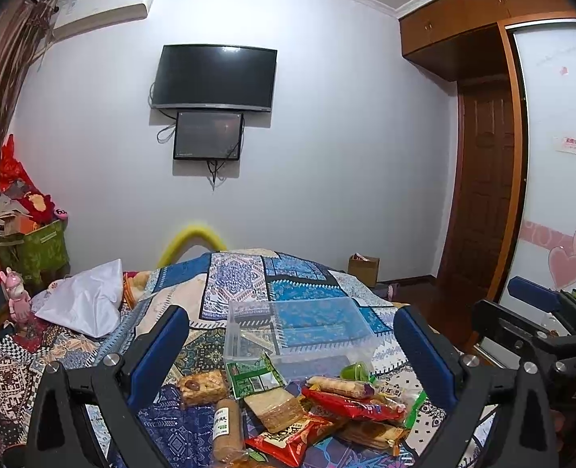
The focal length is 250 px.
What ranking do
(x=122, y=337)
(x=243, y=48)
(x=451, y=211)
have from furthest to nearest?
1. (x=451, y=211)
2. (x=243, y=48)
3. (x=122, y=337)

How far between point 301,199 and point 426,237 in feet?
4.188

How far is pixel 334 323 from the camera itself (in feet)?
1.728

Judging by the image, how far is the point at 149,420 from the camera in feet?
0.809

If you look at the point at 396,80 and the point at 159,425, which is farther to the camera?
the point at 396,80

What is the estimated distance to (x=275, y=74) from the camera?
127.2cm

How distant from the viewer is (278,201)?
1.567 metres

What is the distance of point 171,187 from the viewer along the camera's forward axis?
1362mm

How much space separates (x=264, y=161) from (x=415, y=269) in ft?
5.469

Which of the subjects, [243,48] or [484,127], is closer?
[243,48]

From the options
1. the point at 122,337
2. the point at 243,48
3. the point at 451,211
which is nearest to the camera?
the point at 122,337

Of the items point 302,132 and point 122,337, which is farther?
point 302,132

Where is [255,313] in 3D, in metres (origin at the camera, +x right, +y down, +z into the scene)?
(-0.071, 0.170, 0.511)

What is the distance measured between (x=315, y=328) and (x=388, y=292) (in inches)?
45.13

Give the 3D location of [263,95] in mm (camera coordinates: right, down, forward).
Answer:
(-149, -814, 1296)

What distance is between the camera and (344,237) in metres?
1.766

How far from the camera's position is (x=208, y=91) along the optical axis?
1.201m

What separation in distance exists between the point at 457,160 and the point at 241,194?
74.94 inches

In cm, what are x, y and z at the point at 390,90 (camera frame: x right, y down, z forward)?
(78.4, -111.2, 155.9)

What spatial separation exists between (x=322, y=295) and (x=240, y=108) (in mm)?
1155

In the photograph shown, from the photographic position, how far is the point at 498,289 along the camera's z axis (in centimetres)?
92.3

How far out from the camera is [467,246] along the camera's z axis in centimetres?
173.1

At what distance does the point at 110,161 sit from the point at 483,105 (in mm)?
2855
